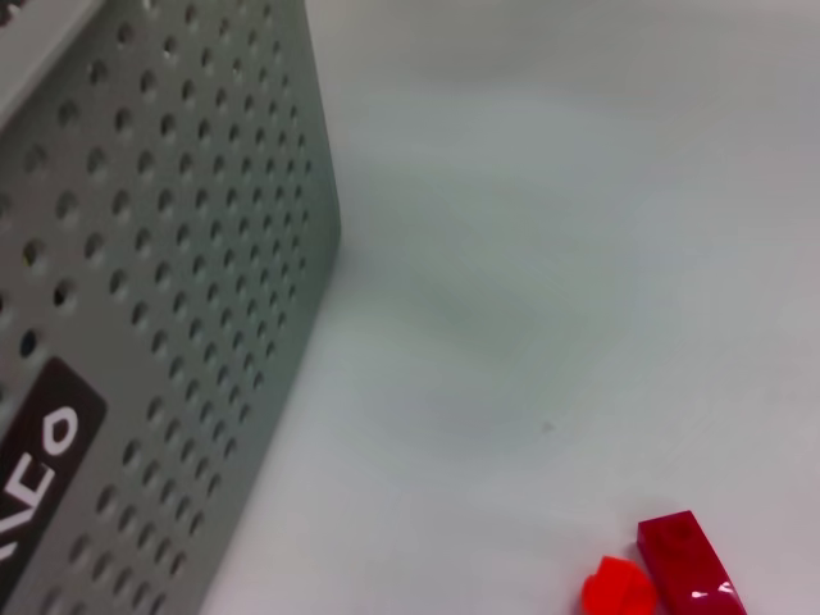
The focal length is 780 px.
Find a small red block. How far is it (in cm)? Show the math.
Pixel: (618, 593)
Endpoints: (583, 585), (652, 585)
Apparent size = 652 − 583 = 69 px
Real size ≈ 1.8 cm
Depth = focal length × real size / apparent size = 780 × 1.8 / 69 = 20.3 cm
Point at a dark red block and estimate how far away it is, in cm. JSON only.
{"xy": [692, 564], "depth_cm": 20.1}
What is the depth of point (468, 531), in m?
0.22
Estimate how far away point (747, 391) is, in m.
0.24
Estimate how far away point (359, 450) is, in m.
0.24
